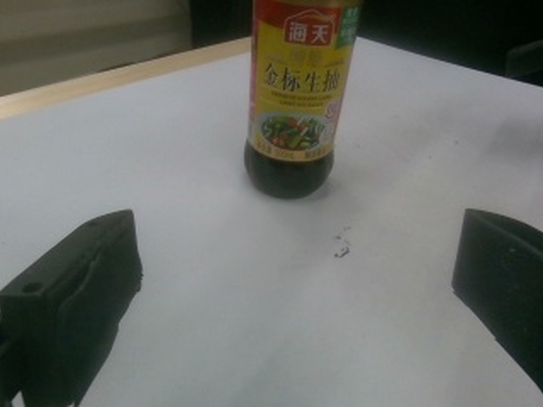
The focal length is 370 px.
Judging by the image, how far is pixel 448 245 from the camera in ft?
0.806

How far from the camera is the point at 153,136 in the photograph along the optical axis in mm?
318

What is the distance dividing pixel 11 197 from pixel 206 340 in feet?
0.572

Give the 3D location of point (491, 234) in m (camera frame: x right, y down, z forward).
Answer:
(0.049, 0.007, 0.083)

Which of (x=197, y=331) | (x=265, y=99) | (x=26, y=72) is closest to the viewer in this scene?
(x=197, y=331)

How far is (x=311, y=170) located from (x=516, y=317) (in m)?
0.182

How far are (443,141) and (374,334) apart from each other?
23.4cm

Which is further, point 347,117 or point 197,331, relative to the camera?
point 347,117

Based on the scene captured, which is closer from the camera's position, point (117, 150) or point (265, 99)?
point (265, 99)

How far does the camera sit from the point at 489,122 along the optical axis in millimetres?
394

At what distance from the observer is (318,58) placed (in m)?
0.200

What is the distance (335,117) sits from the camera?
0.238 meters

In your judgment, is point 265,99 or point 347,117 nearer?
point 265,99

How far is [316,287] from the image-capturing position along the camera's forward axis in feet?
0.687

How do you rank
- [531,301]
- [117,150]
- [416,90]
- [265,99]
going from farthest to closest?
[416,90], [117,150], [265,99], [531,301]

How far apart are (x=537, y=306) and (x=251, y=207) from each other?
198mm

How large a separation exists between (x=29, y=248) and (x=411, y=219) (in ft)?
0.809

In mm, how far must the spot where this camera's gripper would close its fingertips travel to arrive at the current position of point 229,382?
93

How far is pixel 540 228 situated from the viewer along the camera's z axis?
267mm

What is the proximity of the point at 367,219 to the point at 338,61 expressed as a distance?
107 mm

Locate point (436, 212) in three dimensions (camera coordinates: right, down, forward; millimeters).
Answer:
(120, 7, 270)

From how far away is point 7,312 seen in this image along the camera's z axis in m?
0.056

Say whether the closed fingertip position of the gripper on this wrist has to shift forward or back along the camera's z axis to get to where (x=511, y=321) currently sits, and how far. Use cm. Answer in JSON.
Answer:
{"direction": "back", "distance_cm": 3.7}

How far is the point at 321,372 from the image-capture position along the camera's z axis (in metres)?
0.172

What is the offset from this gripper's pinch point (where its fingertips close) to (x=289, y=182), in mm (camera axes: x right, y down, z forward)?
(6, -22, 139)

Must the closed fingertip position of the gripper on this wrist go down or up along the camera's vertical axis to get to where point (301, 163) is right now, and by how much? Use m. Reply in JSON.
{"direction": "up", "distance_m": 0.034}

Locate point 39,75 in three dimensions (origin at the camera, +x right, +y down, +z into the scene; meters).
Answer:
(-0.865, -0.479, 1.340)
